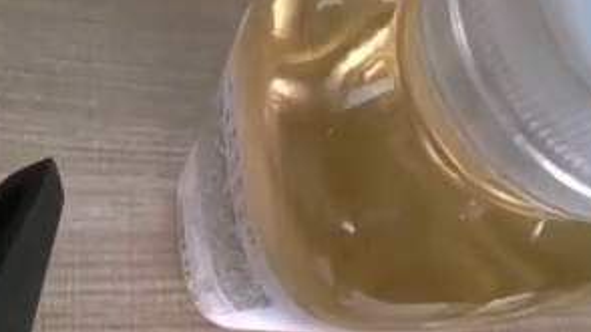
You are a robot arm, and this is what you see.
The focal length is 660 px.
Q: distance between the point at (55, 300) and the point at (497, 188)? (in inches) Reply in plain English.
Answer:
Roughly 6.4 inches.
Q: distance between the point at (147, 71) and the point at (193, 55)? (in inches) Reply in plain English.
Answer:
Roughly 0.7 inches.
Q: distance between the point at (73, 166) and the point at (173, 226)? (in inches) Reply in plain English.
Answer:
Roughly 1.6 inches.
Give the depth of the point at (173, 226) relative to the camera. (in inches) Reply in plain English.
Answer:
Roughly 8.7 inches.
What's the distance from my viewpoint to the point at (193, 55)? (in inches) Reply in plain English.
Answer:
Around 9.6 inches.
